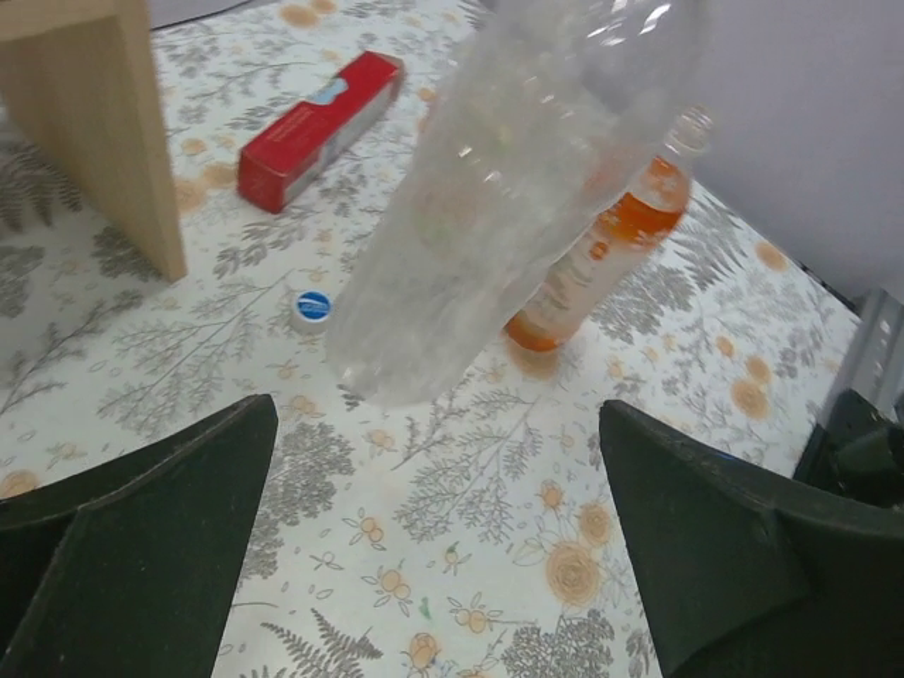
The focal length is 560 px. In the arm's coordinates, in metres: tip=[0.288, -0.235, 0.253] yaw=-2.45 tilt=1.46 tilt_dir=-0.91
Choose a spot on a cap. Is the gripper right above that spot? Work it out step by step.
Cap: pixel (312, 307)
Spot straight below the gripper: (325, 574)
Offset right in the picture ~ -0.033 m
Offset up in the picture ~ 0.179 m
Picture right, in the arm's axes = (cos(yaw), sin(yaw)) = (cos(-2.45), sin(-2.45)) = (-0.770, -0.638)
Picture up, in the arm's axes = (-sin(yaw), cos(yaw)) = (0.638, -0.770)
Move = offset right * picture right + offset up * picture up = -0.033 * (-0.770, -0.638) + 0.179 * (0.638, -0.770) = (0.140, -0.117) m
Target = tip + move = (0.288, -0.235) + (0.140, -0.117) = (0.428, -0.352) m
Length of the move = sqrt(0.140**2 + (-0.117)**2) = 0.182 m
Lined up (within 0.02 m)? 0.182 >= 0.02, so no
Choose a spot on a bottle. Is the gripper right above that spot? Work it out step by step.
Bottle: pixel (623, 236)
Spot straight below the gripper: (325, 574)
Offset right in the picture ~ 0.141 m
Offset up in the picture ~ 0.174 m
Picture right, in the arm's axes = (cos(yaw), sin(yaw)) = (cos(-2.45), sin(-2.45)) = (-0.770, -0.638)
Picture up, in the arm's axes = (-sin(yaw), cos(yaw)) = (0.638, -0.770)
Move = offset right * picture right + offset up * picture up = 0.141 * (-0.770, -0.638) + 0.174 * (0.638, -0.770) = (0.002, -0.224) m
Target = tip + move = (0.288, -0.235) + (0.002, -0.224) = (0.290, -0.459) m
Length of the move = sqrt(0.002**2 + (-0.224)**2) = 0.224 m
Lined up (within 0.02 m)? 0.224 >= 0.02, so no
